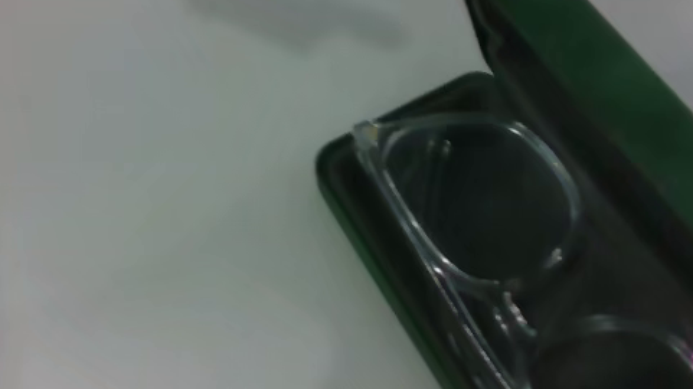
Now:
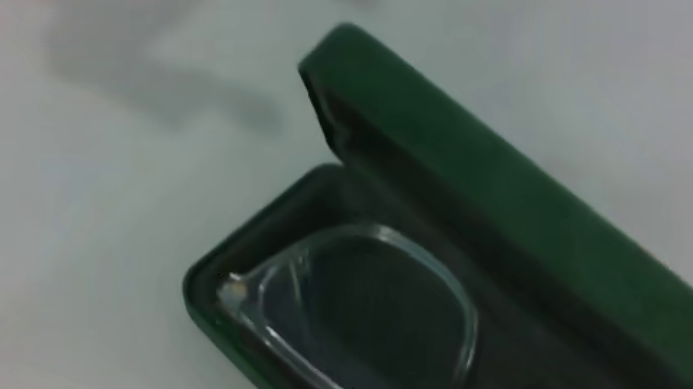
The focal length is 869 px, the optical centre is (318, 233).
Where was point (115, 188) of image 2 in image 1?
[248, 118]
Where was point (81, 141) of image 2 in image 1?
[215, 77]
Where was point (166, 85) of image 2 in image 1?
[291, 21]
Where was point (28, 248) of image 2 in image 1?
[172, 175]
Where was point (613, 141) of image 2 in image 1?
out of view
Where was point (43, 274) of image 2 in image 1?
[187, 197]
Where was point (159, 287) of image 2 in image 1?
[292, 207]
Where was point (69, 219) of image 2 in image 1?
[208, 148]
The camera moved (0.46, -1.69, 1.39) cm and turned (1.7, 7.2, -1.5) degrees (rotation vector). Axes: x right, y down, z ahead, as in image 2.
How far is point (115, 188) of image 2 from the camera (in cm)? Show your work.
Match in image 1: (248, 118)
Lens distortion: small
Corrected for the turn = (248, 118) rotated by (-1.7, -7.2, 1.5) degrees = (140, 139)
Disparity in y = 139 - 188 = -49 px
Pixels from centre = 139 - 233 = -94 px
Depth = (focal length * move down - pixels from centre * move ahead) / disparity = (869 * (-1.69) - (-94) * 1.39) / (-49) = (-1468.61 - (-130.66)) / (-49) = -1337.95 / (-49) = 27.3 cm
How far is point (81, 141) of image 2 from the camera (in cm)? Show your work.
Match in image 1: (215, 77)
Lens distortion: small
Corrected for the turn = (215, 77) rotated by (-1.7, -7.2, 1.5) degrees = (107, 96)
Disparity in y = 96 - 141 = -45 px
Pixels from centre = 96 - 233 = -137 px
Depth = (focal length * move down - pixels from centre * move ahead) / disparity = (869 * (-1.69) - (-137) * 1.39) / (-45) = (-1468.61 - (-190.43)) / (-45) = -1278.18 / (-45) = 28.4 cm
